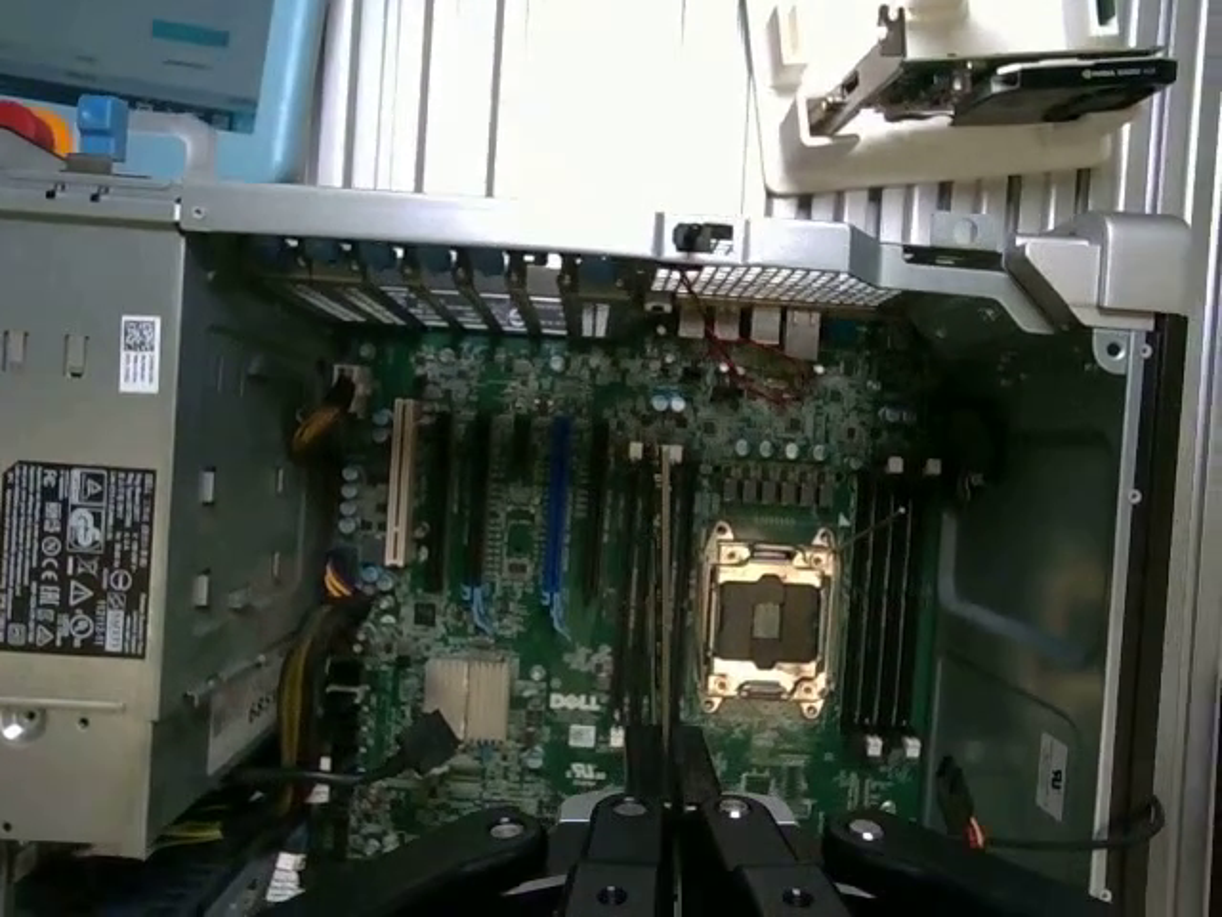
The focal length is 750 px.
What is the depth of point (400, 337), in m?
0.398
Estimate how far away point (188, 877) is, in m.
0.317
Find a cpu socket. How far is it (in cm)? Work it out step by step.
Pixel: (766, 621)
Opposite edges: (761, 699), (770, 544)
Span in the image = sqrt((770 - 761)**2 + (699 - 544)**2) = 155 px
True span ~ 8.3 cm
Distance = focal length * true span / span in the image = 750 * 8.3 / 155 = 40.2 cm
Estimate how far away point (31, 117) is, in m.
0.356
